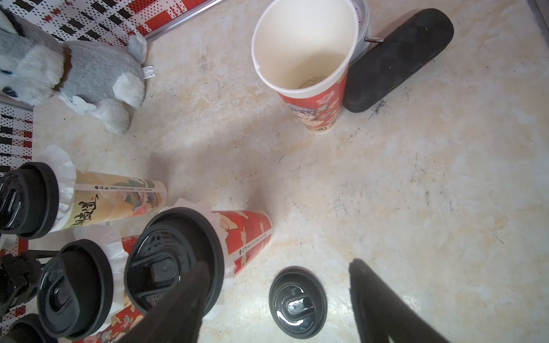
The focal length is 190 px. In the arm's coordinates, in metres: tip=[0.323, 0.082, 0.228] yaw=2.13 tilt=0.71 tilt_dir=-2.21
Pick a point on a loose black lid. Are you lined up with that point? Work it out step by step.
Loose black lid: pixel (297, 302)
Spot straight below the gripper: (320, 230)
Error right in the picture ~ -0.035 m
Error up in the picture ~ -0.096 m
Picture right, in the arm's axes = (cos(yaw), sin(yaw)) = (cos(2.13), sin(2.13)) = (-0.531, 0.848)
Picture up, in the arm's axes = (-sin(yaw), cos(yaw)) = (-0.848, -0.531)
Move = error right * picture right + error up * picture up = -0.035 * (-0.531, 0.848) + (-0.096) * (-0.848, -0.531) = (0.100, 0.021) m
Goal = tip + move = (0.323, 0.082) + (0.100, 0.021) = (0.423, 0.103) m
Distance to move = sqrt(0.100**2 + 0.021**2) = 0.102 m
Lined up (within 0.02 m)? 0.102 >= 0.02, so no
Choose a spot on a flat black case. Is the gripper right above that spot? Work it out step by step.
Flat black case: pixel (398, 59)
Spot straight below the gripper: (320, 230)
Error right in the picture ~ 0.118 m
Error up in the picture ~ 0.219 m
Picture right, in the arm's axes = (cos(yaw), sin(yaw)) = (cos(2.13), sin(2.13)) = (-0.531, 0.848)
Picture up, in the arm's axes = (-sin(yaw), cos(yaw)) = (-0.848, -0.531)
Move = error right * picture right + error up * picture up = 0.118 * (-0.531, 0.848) + 0.219 * (-0.848, -0.531) = (-0.248, -0.016) m
Goal = tip + move = (0.323, 0.082) + (-0.248, -0.016) = (0.075, 0.066) m
Distance to move = sqrt((-0.248)**2 + (-0.016)**2) = 0.249 m
Lined up (within 0.02 m)? 0.249 >= 0.02, so no
